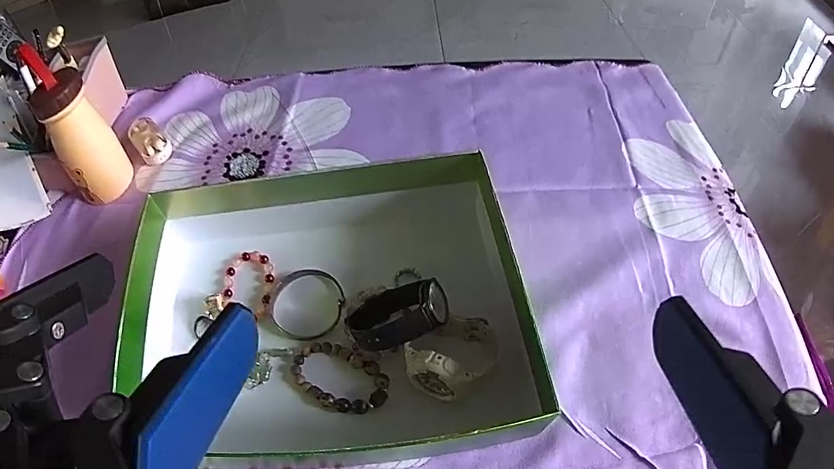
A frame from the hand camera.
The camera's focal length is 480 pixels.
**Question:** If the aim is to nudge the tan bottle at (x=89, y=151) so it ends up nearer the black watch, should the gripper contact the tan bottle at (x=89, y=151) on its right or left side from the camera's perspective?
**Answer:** Left.

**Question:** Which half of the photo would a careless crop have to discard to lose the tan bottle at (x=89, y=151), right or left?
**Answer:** Left.

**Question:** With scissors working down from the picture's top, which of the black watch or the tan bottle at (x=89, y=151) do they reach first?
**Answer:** The tan bottle.

